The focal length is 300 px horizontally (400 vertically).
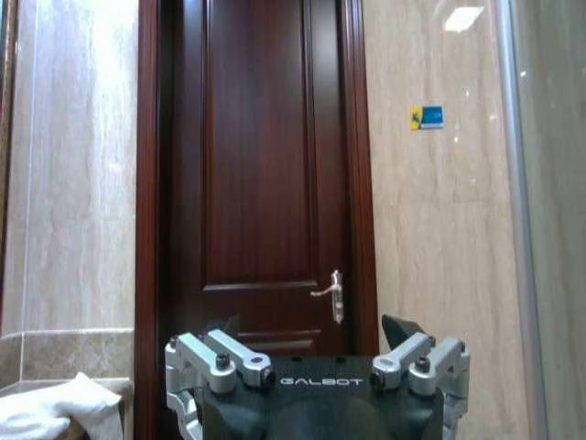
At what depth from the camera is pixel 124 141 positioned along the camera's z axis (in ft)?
3.439

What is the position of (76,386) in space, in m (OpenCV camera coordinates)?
(-0.573, 0.317, 0.775)

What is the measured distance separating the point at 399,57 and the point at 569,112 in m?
0.521

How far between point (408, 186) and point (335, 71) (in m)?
0.443

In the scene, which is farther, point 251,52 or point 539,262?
point 251,52

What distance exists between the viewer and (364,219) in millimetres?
1013

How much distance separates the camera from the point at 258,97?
116.8cm

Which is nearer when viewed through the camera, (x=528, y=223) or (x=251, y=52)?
(x=528, y=223)

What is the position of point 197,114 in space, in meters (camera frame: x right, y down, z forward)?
(-0.386, -0.319, 1.159)

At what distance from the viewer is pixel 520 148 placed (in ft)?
3.389

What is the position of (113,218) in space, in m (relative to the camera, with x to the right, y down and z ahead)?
(-0.628, -0.013, 1.024)

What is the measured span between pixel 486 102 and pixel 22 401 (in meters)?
1.512

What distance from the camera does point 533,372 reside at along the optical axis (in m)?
0.960

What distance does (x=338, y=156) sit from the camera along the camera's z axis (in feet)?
3.752

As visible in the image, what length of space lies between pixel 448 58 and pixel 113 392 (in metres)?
1.406

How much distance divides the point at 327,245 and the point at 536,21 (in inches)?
35.70

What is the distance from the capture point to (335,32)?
1184mm

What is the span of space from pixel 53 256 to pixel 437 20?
1.494 metres

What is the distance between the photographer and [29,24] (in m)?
1.028

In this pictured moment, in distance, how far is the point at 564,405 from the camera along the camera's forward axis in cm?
86.7
